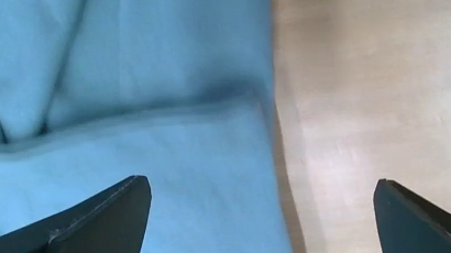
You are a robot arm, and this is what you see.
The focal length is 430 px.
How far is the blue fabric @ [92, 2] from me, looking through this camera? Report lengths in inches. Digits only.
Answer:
9.1
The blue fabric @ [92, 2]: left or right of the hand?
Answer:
left
